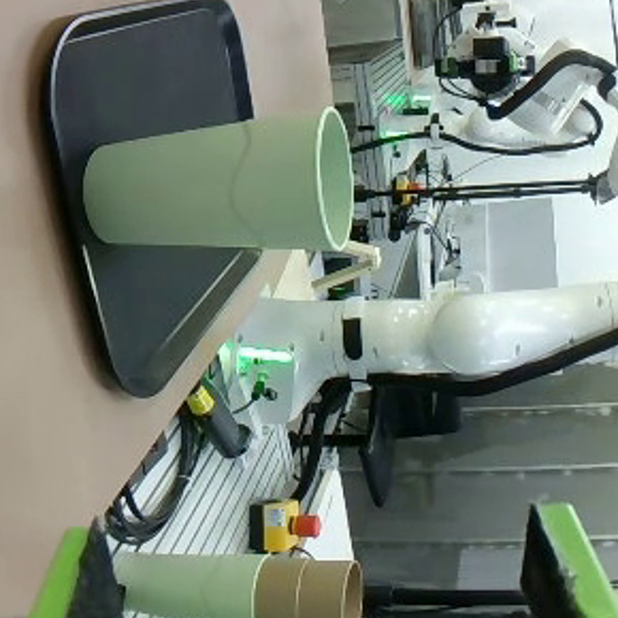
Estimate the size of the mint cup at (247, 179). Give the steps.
True size ≈ 16.9 cm
Edge pixels: (84, 179), (352, 179)
Size in pixels = 352 - 84 = 268 px
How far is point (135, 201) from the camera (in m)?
0.452
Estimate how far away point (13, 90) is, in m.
0.408
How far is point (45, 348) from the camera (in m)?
0.428
